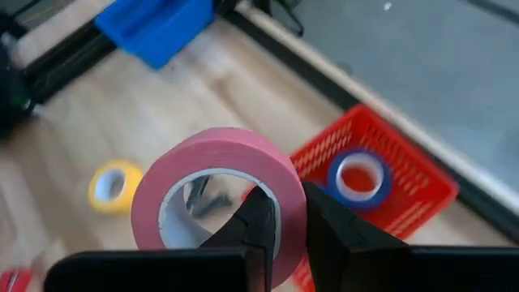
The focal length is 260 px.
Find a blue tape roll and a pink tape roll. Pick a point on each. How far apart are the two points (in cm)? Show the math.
Blue tape roll: at (355, 157), depth: about 26.3 cm
Pink tape roll: at (224, 150), depth: about 8.3 cm
Offset across the image: about 10.6 cm
Depth offset = 26.3 - 8.3 = 18.0 cm
Total distance = sqrt(offset across the image^2 + depth offset^2) = sqrt(10.6^2 + 18.0^2) = 20.9 cm
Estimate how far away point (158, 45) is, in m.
0.371
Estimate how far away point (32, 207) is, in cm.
34.8
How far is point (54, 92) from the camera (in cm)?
42.4
